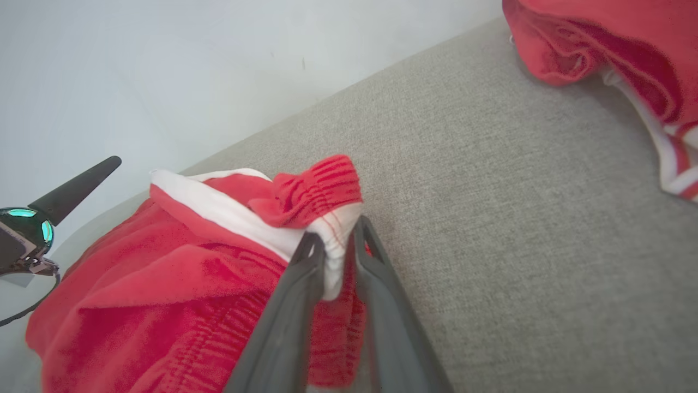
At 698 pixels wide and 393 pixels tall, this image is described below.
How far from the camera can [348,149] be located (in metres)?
0.18

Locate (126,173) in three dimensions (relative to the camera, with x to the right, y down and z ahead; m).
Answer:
(-0.474, -0.092, 0.549)

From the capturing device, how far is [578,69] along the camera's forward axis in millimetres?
117

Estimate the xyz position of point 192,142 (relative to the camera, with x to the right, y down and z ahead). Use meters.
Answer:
(-0.297, -0.139, 0.493)

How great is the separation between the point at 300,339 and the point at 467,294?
0.204 ft

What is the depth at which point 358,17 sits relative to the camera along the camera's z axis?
0.35 meters

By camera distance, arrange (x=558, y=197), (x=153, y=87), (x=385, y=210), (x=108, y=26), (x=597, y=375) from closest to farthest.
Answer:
(x=597, y=375) → (x=558, y=197) → (x=385, y=210) → (x=108, y=26) → (x=153, y=87)

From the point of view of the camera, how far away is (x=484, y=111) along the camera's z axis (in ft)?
0.47

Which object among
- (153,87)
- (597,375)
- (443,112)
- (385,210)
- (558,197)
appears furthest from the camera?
(153,87)

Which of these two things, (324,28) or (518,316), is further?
(324,28)

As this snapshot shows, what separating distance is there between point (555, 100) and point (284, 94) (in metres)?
0.39

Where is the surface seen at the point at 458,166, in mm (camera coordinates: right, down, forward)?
(52, -24, 129)

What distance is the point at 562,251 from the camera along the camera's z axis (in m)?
0.09

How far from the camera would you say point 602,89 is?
0.12 m

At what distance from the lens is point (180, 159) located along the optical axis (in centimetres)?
52.2

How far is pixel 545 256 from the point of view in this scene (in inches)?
3.53

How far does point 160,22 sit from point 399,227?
1.496 ft

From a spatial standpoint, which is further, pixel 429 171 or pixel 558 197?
pixel 429 171

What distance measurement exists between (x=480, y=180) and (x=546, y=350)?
70mm

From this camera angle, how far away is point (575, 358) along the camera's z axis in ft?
0.24

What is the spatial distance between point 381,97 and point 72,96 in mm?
557

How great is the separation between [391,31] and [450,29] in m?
0.08

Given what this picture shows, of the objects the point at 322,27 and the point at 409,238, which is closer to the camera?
the point at 409,238
